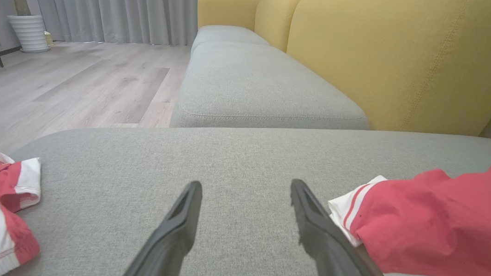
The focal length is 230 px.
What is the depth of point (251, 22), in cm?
246.5
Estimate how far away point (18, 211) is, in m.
0.227
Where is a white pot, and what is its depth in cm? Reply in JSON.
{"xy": [28, 24], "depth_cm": 231.5}
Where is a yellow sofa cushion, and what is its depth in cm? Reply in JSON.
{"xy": [422, 52], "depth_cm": 53.0}
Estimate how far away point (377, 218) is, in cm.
19.5
